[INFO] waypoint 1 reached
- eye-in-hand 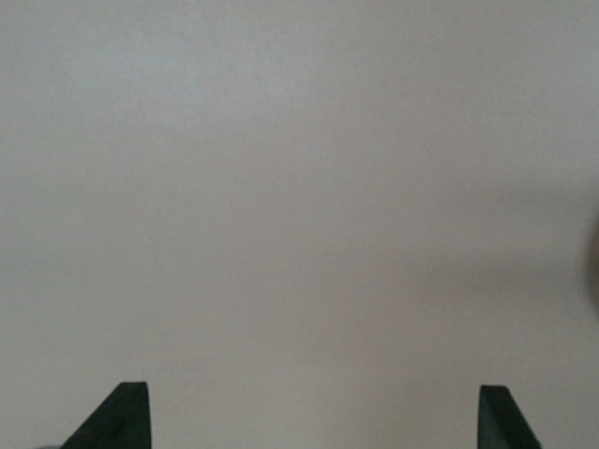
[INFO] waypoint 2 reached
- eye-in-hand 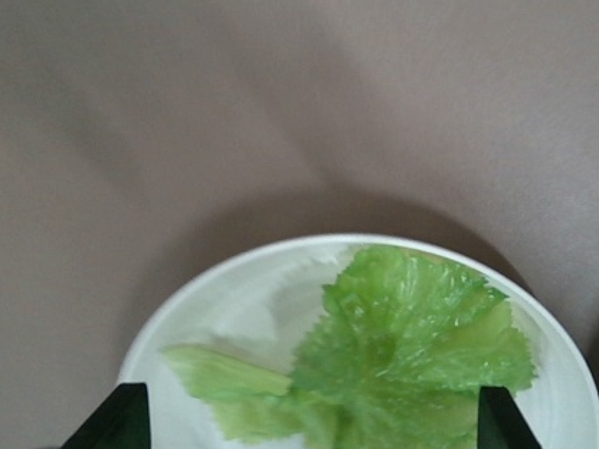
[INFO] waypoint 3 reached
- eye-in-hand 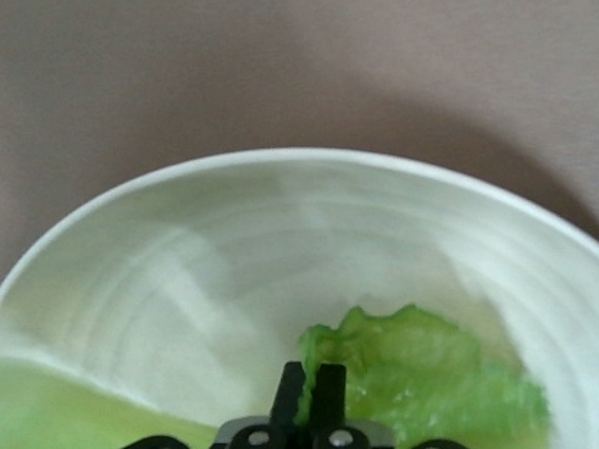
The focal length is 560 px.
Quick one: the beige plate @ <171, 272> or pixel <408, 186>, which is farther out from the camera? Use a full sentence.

Between pixel <408, 186> and the beige plate @ <171, 272>, the more distant from the lens is the beige plate @ <171, 272>.

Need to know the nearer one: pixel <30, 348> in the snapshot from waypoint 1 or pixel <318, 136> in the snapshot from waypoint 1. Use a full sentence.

Pixel <30, 348> in the snapshot from waypoint 1 and pixel <318, 136> in the snapshot from waypoint 1 differ in depth, and the closer of them is pixel <318, 136> in the snapshot from waypoint 1.

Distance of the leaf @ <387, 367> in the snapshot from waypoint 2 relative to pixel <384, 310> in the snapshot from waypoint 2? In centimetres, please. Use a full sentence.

The straight-line distance between pixel <384, 310> in the snapshot from waypoint 2 and the leaf @ <387, 367> in the snapshot from waypoint 2 is 3.0 cm.

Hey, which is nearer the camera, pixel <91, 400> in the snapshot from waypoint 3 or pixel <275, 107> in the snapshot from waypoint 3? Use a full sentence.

Between pixel <91, 400> in the snapshot from waypoint 3 and pixel <275, 107> in the snapshot from waypoint 3, the one closer to the camera is pixel <275, 107> in the snapshot from waypoint 3.

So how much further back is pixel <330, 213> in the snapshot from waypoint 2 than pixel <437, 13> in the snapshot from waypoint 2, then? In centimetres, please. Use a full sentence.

Seen from the camera, pixel <330, 213> in the snapshot from waypoint 2 lies further off than pixel <437, 13> in the snapshot from waypoint 2 by about 3.7 cm.

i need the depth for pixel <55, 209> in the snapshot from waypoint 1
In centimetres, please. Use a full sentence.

In camera coordinates, pixel <55, 209> in the snapshot from waypoint 1 has a depth of 66.2 cm.

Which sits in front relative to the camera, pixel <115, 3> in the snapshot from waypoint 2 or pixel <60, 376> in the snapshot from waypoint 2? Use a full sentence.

Between pixel <115, 3> in the snapshot from waypoint 2 and pixel <60, 376> in the snapshot from waypoint 2, the one closer to the camera is pixel <115, 3> in the snapshot from waypoint 2.

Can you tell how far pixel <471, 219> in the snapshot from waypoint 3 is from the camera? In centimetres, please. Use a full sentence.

The estimated depth of pixel <471, 219> in the snapshot from waypoint 3 from the camera is 14.1 cm.

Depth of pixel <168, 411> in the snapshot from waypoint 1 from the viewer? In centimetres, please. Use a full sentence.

Relative to the camera, pixel <168, 411> in the snapshot from waypoint 1 sits at a depth of 69.1 cm.

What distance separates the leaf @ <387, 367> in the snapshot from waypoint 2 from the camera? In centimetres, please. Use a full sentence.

Looking through the camera, the leaf @ <387, 367> in the snapshot from waypoint 2 is about 25.9 cm away.

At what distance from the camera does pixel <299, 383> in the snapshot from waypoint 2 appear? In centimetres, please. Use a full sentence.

The camera depth at pixel <299, 383> in the snapshot from waypoint 2 is 27.3 cm.

